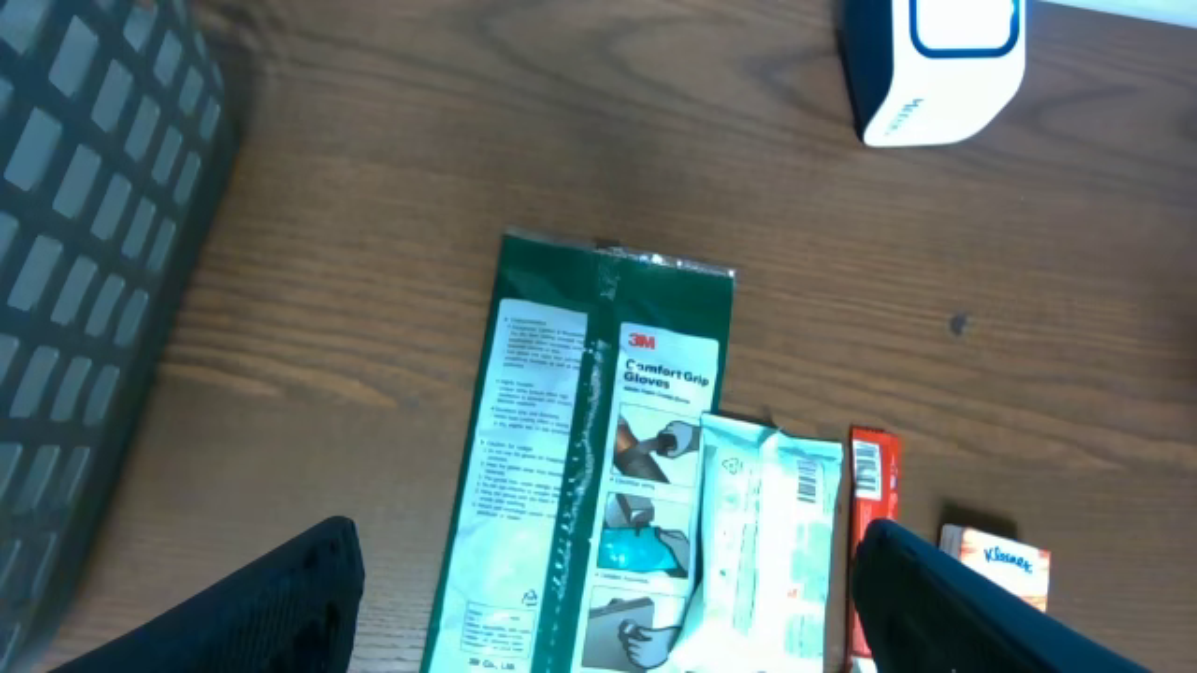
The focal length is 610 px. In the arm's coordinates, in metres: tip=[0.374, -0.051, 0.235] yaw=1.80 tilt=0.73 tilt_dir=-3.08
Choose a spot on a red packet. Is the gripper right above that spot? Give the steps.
Red packet: pixel (874, 447)
Going straight down, the gripper lands at: (534, 514)
Error right in the image: about 0.197 m
Error up in the image: about 0.038 m
Image right, in the arm's axes = (cos(yaw), sin(yaw)) = (cos(1.80), sin(1.80)) = (-0.227, 0.974)
Image up, in the arm's axes = (-sin(yaw), cos(yaw)) = (-0.974, -0.227)
Move = error right * image right + error up * image up = 0.197 * (-0.227, 0.974) + 0.038 * (-0.974, -0.227) = (-0.082, 0.183) m
New position = tip + move = (0.374, -0.051) + (-0.082, 0.183) = (0.292, 0.132) m
Length of the move = sqrt((-0.082)^2 + 0.183^2) = 0.201 m
Lined up (within 0.02 m)? 0.201 >= 0.02, so no
